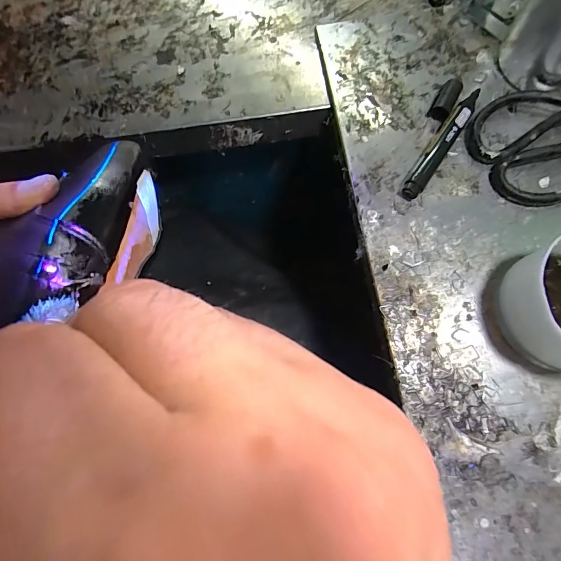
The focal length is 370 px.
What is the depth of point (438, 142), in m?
0.318
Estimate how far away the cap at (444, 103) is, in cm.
33.6
